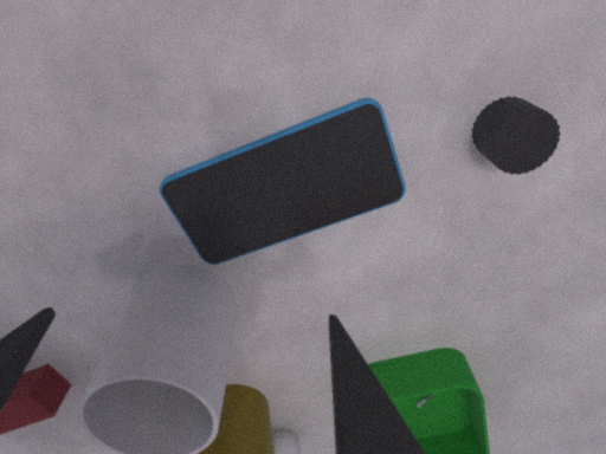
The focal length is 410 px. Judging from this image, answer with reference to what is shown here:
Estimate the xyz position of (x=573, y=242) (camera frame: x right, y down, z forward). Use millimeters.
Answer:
(196, 12, 301)

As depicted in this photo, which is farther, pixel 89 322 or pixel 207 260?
pixel 89 322

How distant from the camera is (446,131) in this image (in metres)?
0.257

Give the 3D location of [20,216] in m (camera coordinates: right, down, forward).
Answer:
(-0.191, -0.007, 0.281)

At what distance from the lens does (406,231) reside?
0.293 m

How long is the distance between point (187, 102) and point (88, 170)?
0.268ft

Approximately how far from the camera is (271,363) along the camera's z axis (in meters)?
0.360

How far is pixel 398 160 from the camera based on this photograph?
0.266 m

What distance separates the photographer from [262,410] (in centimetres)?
36.0

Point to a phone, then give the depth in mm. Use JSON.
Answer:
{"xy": [288, 183], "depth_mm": 264}

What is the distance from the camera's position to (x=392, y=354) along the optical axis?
0.357m

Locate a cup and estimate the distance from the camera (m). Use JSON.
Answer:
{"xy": [243, 423], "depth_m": 0.334}

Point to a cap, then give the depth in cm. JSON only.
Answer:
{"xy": [515, 135], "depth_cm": 22.9}

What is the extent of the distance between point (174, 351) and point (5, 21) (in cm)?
20.0

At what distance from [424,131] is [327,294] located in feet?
0.462

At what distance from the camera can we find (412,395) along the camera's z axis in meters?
0.325

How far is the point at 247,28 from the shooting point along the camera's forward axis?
0.225m

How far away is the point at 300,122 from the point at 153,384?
0.694 ft

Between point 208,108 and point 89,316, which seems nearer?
point 208,108

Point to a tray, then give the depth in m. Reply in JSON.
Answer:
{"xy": [443, 412], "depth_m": 0.394}

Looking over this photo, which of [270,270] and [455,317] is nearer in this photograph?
[270,270]

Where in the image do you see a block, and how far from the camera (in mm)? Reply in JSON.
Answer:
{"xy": [33, 399], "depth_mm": 330}
